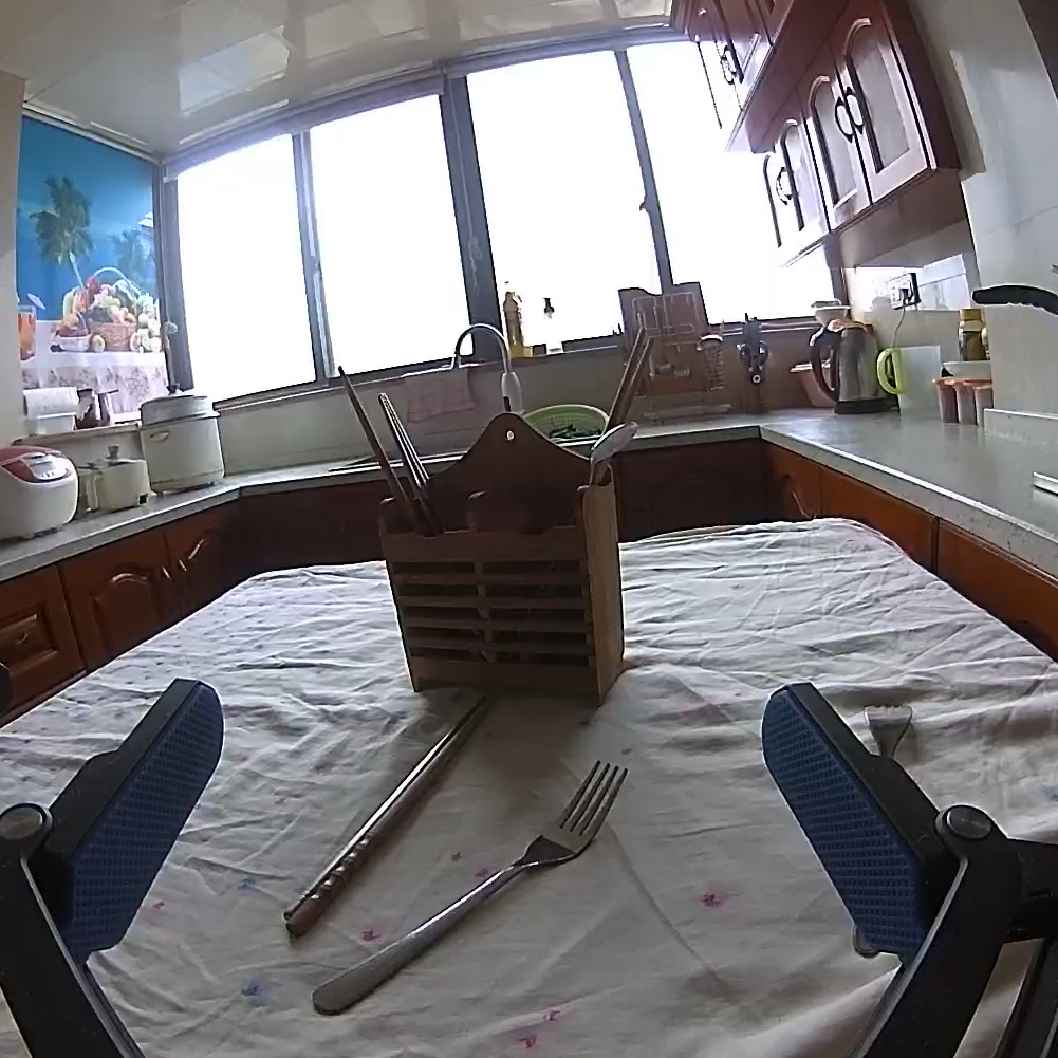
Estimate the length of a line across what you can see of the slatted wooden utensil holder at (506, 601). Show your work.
Physical span ≈ 19.0 cm
Edge pixels: (491, 422), (509, 693)
Span in the image = sqrt((509 - 491)^2 + (693 - 422)^2) = 272 px
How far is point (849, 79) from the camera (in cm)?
101.0
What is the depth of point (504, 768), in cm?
33.6
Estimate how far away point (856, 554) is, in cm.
57.9
